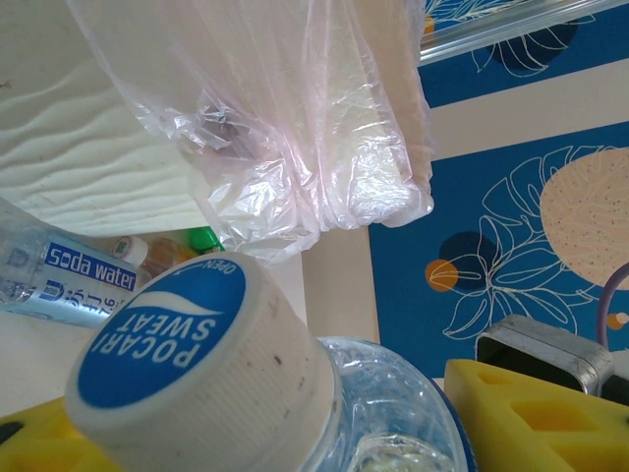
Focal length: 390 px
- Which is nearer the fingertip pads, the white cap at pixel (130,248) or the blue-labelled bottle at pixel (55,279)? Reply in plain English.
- Pretty sure it's the blue-labelled bottle.
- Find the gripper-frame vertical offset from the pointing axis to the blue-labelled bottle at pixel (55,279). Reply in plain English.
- It's 6.9 cm down.
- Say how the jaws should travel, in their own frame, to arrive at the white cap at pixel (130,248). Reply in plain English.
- Go 17.0 cm left, 8.8 cm down and 23.6 cm forward.
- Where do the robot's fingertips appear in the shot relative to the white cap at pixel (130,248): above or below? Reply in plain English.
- The robot's fingertips appear below the white cap at pixel (130,248) in the shot.
